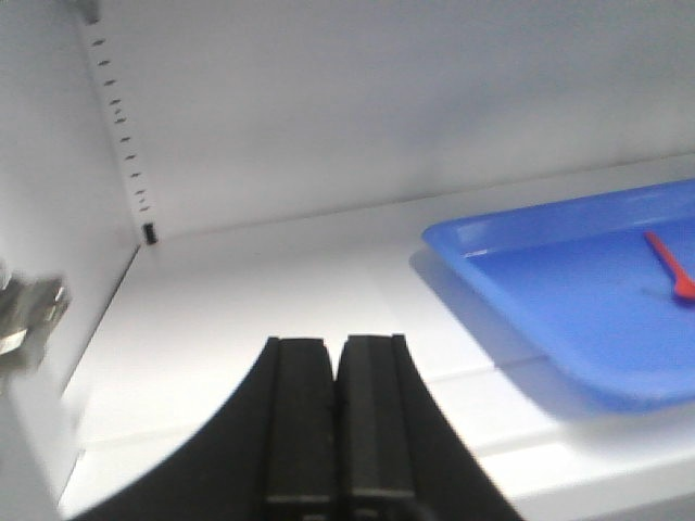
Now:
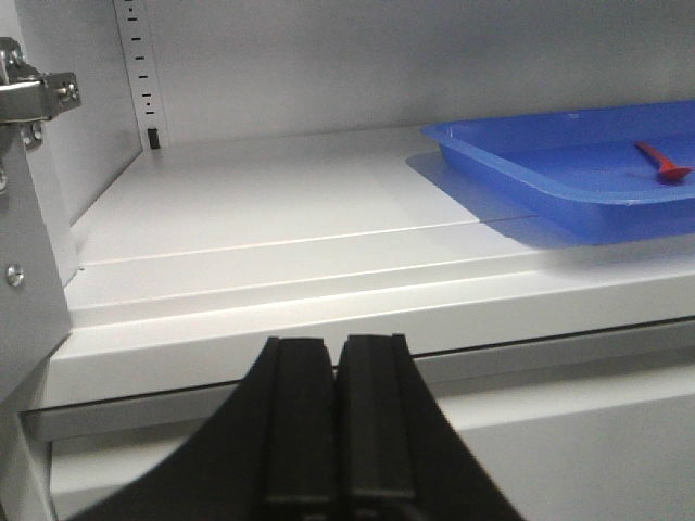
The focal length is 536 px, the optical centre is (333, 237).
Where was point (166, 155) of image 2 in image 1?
[164, 253]
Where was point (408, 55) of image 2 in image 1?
[403, 130]
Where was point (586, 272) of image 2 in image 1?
[615, 453]
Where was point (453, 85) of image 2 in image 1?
[450, 155]
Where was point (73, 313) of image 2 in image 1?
out of view
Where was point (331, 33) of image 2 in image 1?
[324, 114]
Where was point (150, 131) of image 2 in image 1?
[146, 227]
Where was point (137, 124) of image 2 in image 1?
[132, 219]
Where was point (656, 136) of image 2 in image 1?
[665, 219]
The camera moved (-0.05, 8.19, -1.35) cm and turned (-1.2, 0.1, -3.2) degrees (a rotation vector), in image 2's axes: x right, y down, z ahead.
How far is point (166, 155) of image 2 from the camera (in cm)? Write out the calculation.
Same point in image 1: (164, 253)
Lens distortion: small
Without the rotation = (164, 253) rotated by (1.2, -0.1, 3.2) degrees = (163, 232)
Shift in y = 232 − 155 = 77 px
Pixels from centre = 232 − 237 = -5 px
Depth = (focal length × move down − pixels from centre × move ahead) / shift = (536 × 8.19 − (-5) × (-1.35)) / 77 = (4389.84 − 6.75) / 77 = 4383.09 / 77 = 56.9 cm
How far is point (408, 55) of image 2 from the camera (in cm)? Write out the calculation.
Same point in image 1: (403, 130)
Lens distortion: small
Without the rotation = (403, 130) rotated by (1.2, -0.1, 3.2) degrees = (409, 122)
Shift in y = 122 − 55 = 67 px
Pixels from centre = 122 − 237 = -115 px
Depth = (focal length × move down − pixels from centre × move ahead) / shift = (536 × 8.19 − (-115) × (-1.35)) / 67 = (4389.84 − 155.25) / 67 = 4234.59 / 67 = 63.2 cm
